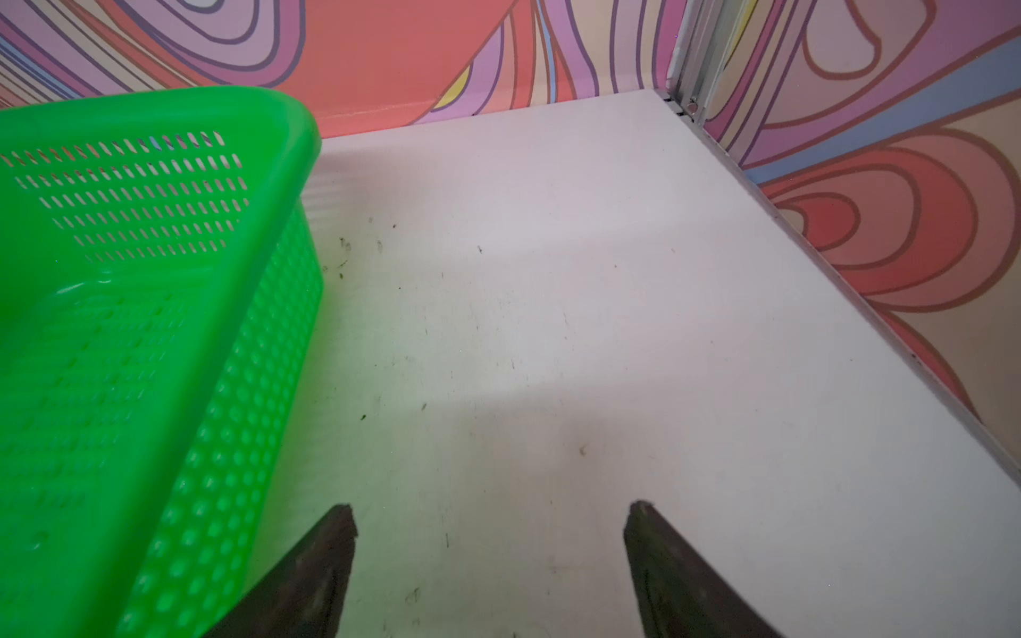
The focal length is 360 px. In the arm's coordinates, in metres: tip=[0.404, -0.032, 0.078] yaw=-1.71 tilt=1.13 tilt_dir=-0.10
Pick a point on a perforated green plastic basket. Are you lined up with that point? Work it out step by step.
Perforated green plastic basket: at (161, 284)
Where the gripper would land if lowered vertically: (497, 552)
Error right in the picture: about -0.226 m
Error up in the picture: about 0.149 m
Picture right, in the arm's axes = (cos(yaw), sin(yaw)) = (cos(-1.71), sin(-1.71)) = (-0.139, -0.990)
Picture up, in the arm's axes = (-sin(yaw), cos(yaw)) = (0.990, -0.139)
Move = error right * picture right + error up * picture up = -0.226 * (-0.139, -0.990) + 0.149 * (0.990, -0.139) = (0.179, 0.203) m
Goal = tip + move = (0.404, -0.032) + (0.179, 0.203) = (0.583, 0.171) m
Length of the move = sqrt(0.179^2 + 0.203^2) = 0.271 m
Lined up (within 0.02 m)? 0.271 >= 0.02, so no
